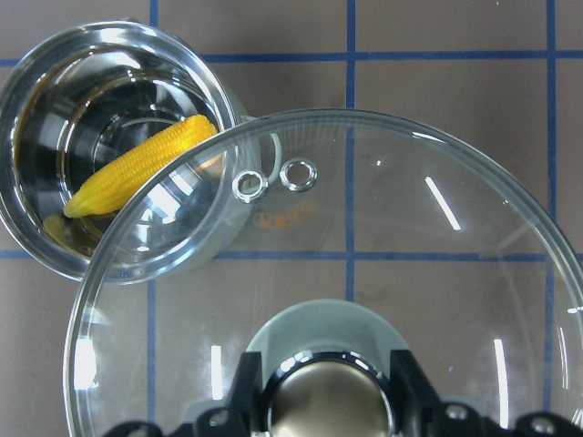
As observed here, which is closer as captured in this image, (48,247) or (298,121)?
(298,121)

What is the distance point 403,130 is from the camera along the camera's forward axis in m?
0.200

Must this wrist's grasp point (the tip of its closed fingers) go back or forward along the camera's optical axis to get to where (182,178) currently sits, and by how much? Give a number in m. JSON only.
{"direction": "forward", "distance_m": 0.055}

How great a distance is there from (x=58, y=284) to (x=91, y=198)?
164 mm

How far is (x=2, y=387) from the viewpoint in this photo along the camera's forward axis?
529 mm

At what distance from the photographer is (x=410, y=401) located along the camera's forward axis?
126 millimetres

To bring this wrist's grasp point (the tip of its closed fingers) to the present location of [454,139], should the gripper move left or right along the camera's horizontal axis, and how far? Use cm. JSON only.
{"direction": "right", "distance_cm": 6.2}

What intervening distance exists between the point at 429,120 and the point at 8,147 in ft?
1.460

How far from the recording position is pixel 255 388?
130 mm

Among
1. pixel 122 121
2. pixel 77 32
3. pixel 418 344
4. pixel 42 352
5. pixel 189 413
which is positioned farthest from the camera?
pixel 42 352

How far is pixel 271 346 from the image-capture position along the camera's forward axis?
0.500ft

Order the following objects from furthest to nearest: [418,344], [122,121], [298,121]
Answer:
[122,121], [418,344], [298,121]

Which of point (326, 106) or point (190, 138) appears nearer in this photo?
point (190, 138)

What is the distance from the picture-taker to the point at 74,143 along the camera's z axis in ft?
1.503

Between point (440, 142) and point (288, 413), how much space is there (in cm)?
13.6

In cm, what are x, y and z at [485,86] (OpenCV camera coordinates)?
(22.2, -15.3, 49.5)

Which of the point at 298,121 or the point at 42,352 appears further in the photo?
the point at 42,352

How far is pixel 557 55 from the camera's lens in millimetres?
491

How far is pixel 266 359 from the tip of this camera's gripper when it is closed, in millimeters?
26

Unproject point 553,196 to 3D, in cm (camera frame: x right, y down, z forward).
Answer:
(30.1, -2.3, 49.3)

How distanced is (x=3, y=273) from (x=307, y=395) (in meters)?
0.542

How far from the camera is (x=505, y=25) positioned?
1.616 ft

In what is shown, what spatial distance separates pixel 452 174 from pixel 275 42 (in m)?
0.368

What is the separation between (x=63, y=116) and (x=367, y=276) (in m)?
0.367

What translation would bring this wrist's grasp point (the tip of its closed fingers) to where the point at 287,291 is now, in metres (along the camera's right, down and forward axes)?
(-0.020, 0.015, 0.253)

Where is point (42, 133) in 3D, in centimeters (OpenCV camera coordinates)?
(-26.0, -8.4, 42.8)

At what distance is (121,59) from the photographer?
1.384ft
